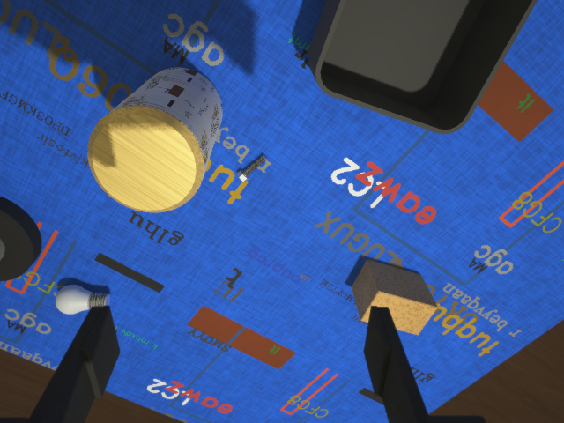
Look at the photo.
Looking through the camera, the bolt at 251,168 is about 35.8 centimetres away.
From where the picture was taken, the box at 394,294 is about 37.9 centimetres away.
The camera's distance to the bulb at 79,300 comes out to 40.4 centimetres.
